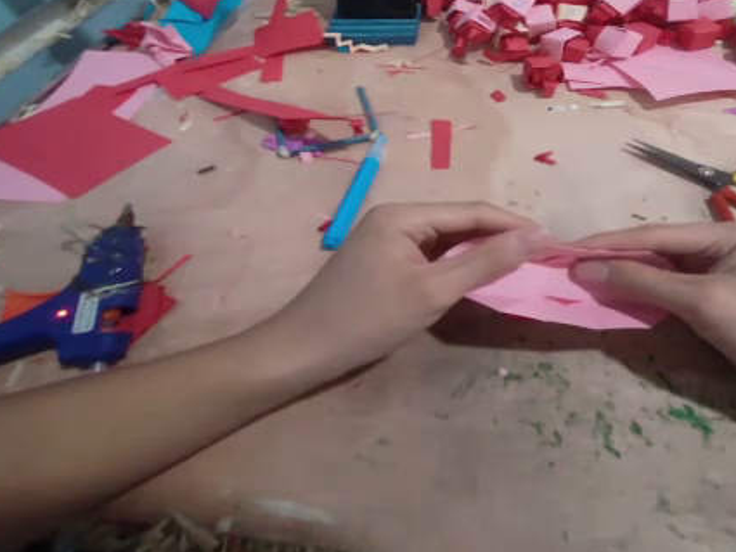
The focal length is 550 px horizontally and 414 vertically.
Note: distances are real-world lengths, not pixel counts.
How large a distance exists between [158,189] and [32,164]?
111 millimetres

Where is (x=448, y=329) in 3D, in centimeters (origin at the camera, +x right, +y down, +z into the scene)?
(4.6, 3.8, 32.5)

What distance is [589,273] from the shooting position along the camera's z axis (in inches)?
10.65

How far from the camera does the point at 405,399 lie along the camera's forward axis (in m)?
0.31

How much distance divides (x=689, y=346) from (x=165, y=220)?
0.34 m

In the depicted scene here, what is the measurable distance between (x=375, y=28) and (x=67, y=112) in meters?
0.28

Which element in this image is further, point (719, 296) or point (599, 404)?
point (599, 404)

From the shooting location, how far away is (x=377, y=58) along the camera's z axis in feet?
1.50

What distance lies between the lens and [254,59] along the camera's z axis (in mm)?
480

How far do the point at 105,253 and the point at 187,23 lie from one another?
1.140ft

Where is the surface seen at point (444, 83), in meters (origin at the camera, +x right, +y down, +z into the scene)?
(0.061, -0.211, 0.428)

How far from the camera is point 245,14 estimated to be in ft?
1.71

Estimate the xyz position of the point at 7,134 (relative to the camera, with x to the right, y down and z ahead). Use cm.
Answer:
(-28.4, -15.0, 46.5)

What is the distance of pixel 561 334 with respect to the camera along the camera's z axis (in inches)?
12.07

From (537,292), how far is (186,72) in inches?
16.01

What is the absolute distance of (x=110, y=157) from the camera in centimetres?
43.9

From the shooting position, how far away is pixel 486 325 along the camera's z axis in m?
0.32

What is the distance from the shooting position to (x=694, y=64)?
1.295 feet

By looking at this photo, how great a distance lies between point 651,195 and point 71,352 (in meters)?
0.35
